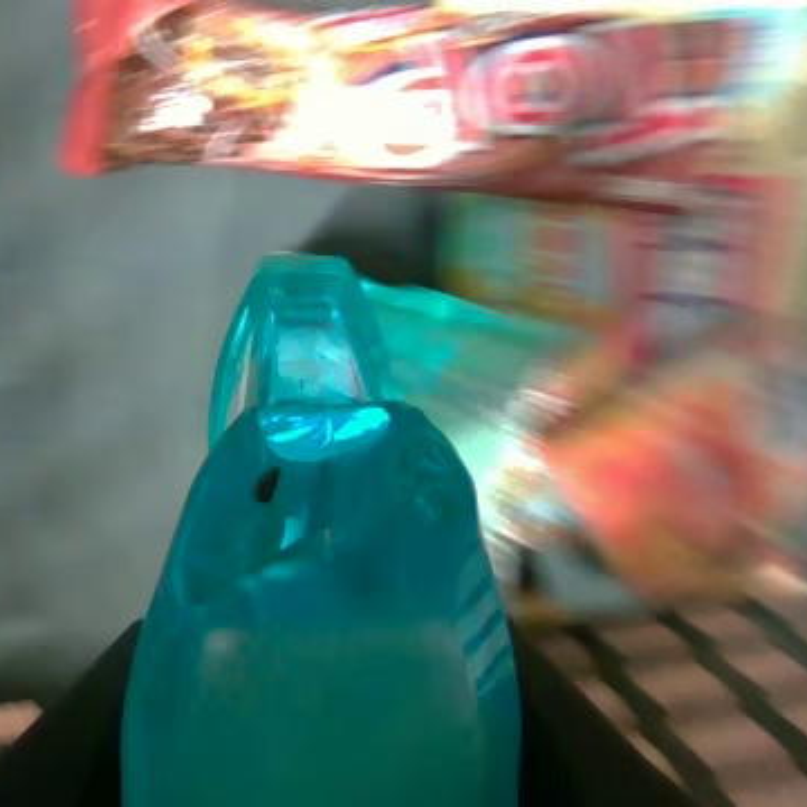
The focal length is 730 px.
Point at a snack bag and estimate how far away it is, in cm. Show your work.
Position in the image: (514, 104)
Edge pixels: (81, 72), (728, 113)
Size in the image = √((728 − 81)² + (113 − 72)²) = 648 px
Physical size ≈ 18.3 cm
Depth = focal length × physical size / size in the image = 730 × 18.3 / 648 = 20.6 cm
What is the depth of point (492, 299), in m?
0.217
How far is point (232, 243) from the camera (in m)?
0.216
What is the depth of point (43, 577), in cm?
23.4
